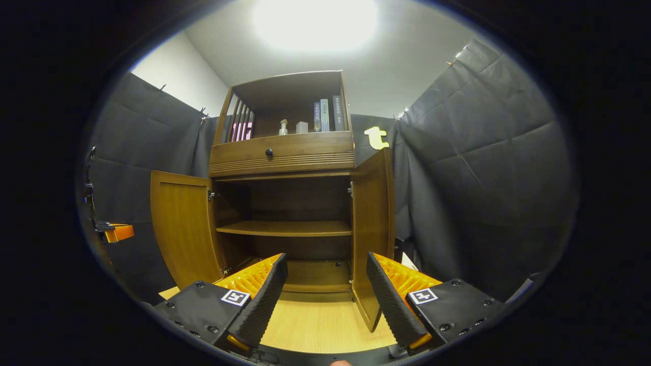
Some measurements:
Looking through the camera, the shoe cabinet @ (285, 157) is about 53.2 centimeters away.
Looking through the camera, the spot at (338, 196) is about 82.5 centimeters away.
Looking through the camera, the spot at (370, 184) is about 33.0 centimeters away.
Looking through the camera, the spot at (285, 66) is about 156.0 centimeters away.
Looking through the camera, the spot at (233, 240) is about 62.6 centimeters away.
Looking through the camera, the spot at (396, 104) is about 150.7 centimeters away.
